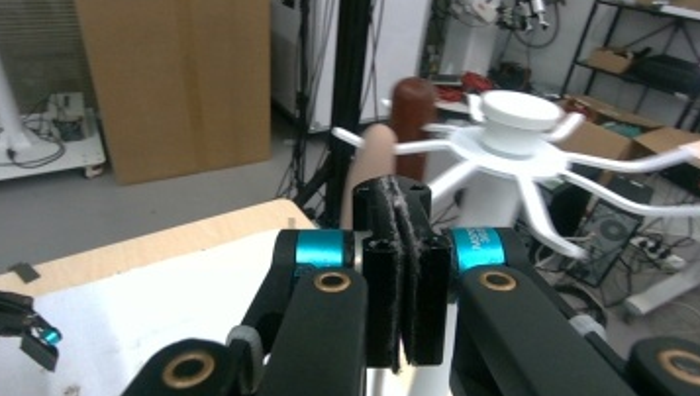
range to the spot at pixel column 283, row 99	2.5 m
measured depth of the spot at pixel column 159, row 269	0.6 m
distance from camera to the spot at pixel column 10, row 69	2.0 m
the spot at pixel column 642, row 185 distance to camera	1.7 m
